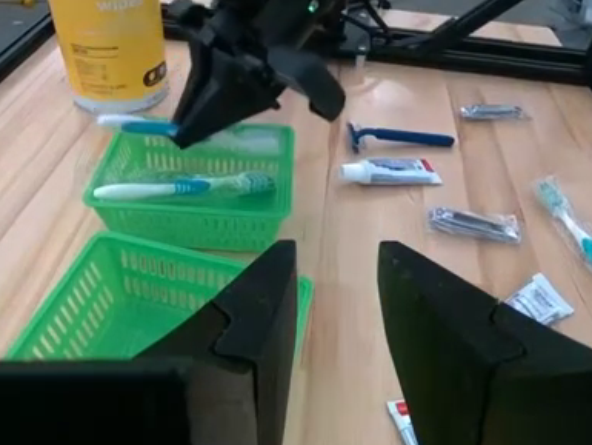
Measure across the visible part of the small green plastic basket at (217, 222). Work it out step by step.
Real size ≈ 15.0 cm
Edges: (88, 187), (292, 187)
Size in the image = 292 - 88 = 204 px
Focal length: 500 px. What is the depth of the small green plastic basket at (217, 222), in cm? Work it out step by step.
Depth = focal length × real size / size in the image = 500 × 15.0 / 204 = 36.8 cm
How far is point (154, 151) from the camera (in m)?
0.425
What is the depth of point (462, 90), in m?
0.621
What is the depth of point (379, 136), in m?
0.521
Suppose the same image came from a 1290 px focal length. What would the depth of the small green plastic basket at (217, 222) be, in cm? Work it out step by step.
Depth = focal length × real size / size in the image = 1290 × 15.0 / 204 = 94.9 cm
